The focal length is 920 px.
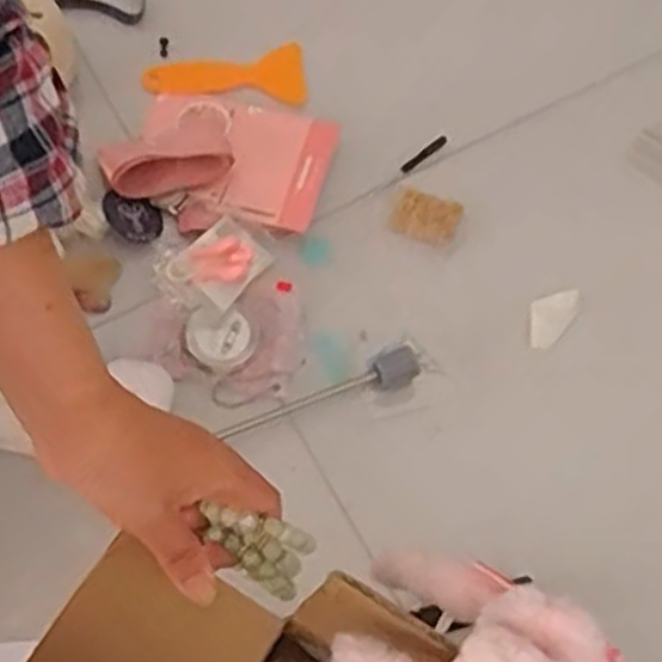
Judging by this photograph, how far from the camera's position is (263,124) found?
70.8 cm

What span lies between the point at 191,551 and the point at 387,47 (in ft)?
7.222

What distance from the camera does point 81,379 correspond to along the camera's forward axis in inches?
14.98

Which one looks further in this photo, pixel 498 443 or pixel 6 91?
pixel 498 443

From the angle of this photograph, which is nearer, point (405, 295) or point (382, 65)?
point (405, 295)

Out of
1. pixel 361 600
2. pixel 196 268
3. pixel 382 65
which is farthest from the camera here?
pixel 382 65

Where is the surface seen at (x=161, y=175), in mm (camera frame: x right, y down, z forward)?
(-122, -111, 665)

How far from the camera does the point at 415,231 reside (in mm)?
699

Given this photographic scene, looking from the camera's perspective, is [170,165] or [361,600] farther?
[170,165]

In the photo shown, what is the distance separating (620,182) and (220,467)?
0.443 meters

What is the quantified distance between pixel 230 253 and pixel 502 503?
0.273m

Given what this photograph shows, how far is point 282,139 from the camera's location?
27.65 inches

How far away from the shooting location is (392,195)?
0.716 metres

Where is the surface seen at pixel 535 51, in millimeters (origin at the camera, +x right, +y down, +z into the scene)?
(456, -628, 2268)

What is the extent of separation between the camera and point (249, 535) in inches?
17.30

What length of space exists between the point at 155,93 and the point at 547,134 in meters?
0.296

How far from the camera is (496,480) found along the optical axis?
0.700m

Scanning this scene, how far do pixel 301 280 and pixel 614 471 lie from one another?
26.6 centimetres

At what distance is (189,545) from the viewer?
1.339ft

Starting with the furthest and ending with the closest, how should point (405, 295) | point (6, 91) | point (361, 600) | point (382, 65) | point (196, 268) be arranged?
point (382, 65)
point (405, 295)
point (196, 268)
point (361, 600)
point (6, 91)

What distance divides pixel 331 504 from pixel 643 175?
0.341 m

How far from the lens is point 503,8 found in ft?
7.204

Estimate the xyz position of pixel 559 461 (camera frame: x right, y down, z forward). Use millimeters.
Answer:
(167, 98, 701)
